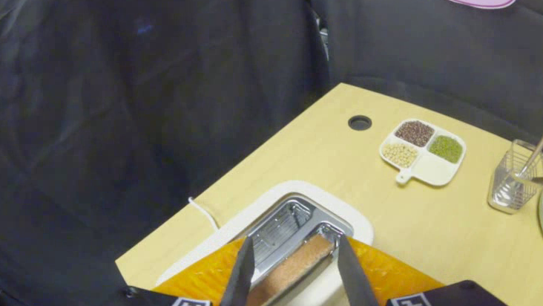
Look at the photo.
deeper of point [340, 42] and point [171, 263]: point [340, 42]
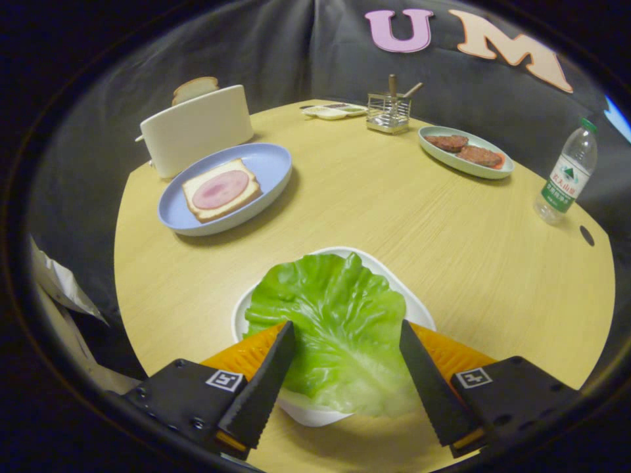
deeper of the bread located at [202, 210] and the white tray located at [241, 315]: the bread
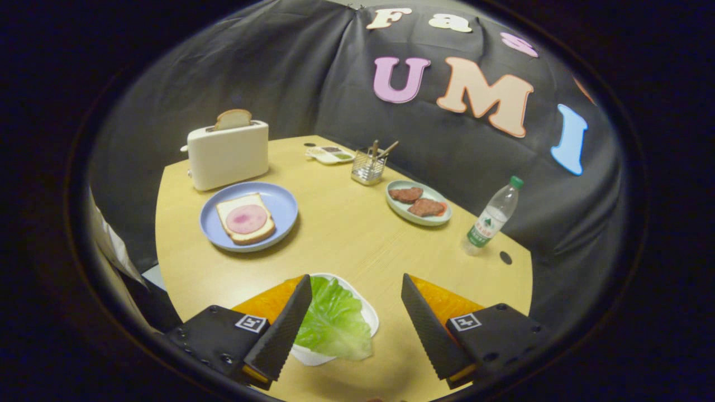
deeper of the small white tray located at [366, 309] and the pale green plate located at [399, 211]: the pale green plate
